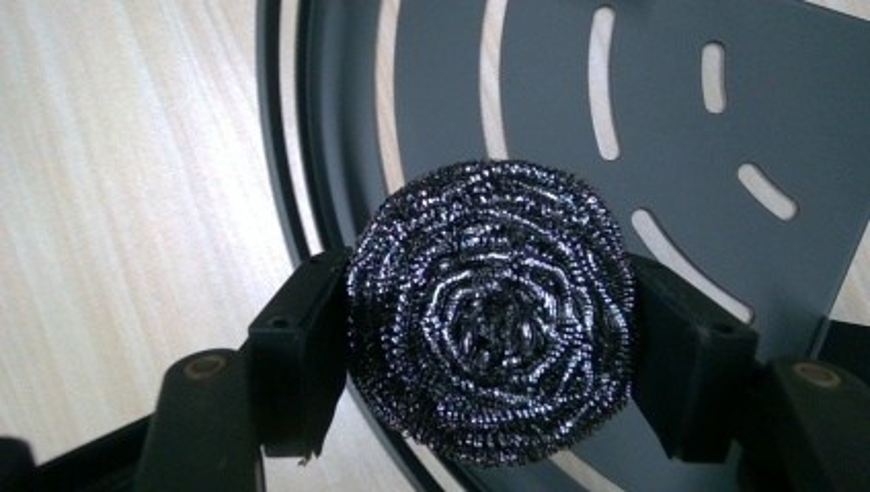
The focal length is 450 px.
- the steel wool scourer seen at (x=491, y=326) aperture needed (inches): 1.8
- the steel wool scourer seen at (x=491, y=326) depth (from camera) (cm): 6.6
